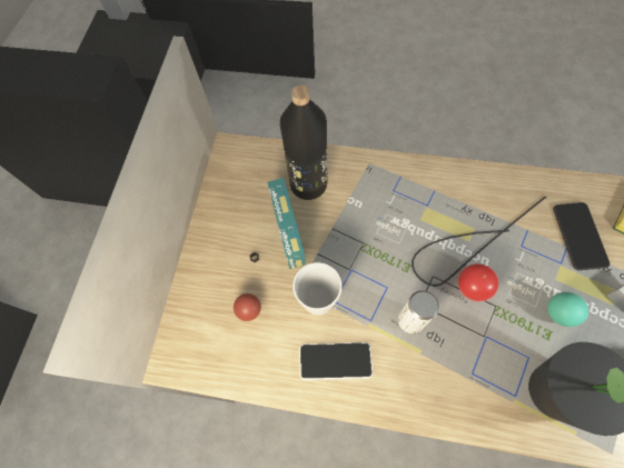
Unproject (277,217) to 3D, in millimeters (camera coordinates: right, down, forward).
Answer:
(-71, -34, 872)

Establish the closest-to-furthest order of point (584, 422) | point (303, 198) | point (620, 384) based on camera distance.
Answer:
point (620, 384) → point (584, 422) → point (303, 198)

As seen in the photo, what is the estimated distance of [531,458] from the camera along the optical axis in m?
1.591

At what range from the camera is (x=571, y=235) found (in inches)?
36.55

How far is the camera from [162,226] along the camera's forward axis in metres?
0.844

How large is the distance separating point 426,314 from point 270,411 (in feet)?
3.749

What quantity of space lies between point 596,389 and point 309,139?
0.624m

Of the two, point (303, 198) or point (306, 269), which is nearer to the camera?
point (306, 269)

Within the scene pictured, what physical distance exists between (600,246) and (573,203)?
104 millimetres

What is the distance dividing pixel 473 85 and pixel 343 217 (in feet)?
5.510

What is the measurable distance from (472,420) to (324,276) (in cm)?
37.8

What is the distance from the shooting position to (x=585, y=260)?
905mm

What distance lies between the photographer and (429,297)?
759 millimetres

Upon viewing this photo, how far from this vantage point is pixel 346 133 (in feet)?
7.143

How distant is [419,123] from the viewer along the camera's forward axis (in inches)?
85.96

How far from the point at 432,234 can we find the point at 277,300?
0.367 meters

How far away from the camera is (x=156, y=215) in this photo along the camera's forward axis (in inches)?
31.85

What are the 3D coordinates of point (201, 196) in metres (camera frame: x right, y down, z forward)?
(-0.261, -0.090, 1.009)

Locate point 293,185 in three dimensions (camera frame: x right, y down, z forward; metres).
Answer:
(-0.043, -0.110, 0.958)

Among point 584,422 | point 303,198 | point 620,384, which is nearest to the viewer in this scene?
point 620,384

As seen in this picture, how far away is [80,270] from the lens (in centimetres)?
193.9

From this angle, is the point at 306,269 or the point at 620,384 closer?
the point at 620,384

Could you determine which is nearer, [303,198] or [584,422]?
[584,422]
